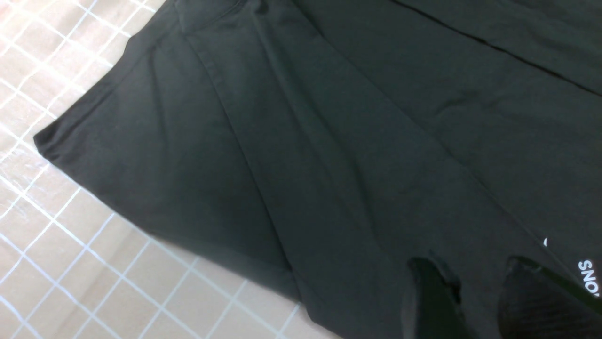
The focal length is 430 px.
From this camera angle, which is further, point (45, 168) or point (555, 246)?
point (45, 168)

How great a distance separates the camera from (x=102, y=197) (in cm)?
41.5

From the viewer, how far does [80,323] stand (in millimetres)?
373

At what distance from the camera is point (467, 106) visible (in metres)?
0.39

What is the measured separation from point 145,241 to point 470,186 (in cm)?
29.3

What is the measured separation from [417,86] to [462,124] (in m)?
0.06

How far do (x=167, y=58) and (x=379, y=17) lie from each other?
0.23 m

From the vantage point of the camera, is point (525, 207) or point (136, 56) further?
point (136, 56)

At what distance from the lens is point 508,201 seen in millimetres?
353

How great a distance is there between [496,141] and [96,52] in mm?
429

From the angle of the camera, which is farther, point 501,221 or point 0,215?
point 0,215

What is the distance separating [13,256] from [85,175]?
0.10m

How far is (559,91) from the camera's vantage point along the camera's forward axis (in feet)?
1.24

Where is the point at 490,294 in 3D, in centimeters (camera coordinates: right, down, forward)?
(13.8, 9.0, 32.9)

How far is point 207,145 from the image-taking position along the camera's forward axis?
417 mm

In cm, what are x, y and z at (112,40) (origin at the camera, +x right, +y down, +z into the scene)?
(-22.2, -15.3, 48.2)

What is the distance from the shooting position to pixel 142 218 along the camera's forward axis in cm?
40.0

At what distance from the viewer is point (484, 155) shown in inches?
14.53

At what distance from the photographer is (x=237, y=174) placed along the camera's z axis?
15.77 inches

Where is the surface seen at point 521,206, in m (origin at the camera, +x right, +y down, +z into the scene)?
(0.173, 0.024, 0.350)

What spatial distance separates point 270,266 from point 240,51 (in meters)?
0.23
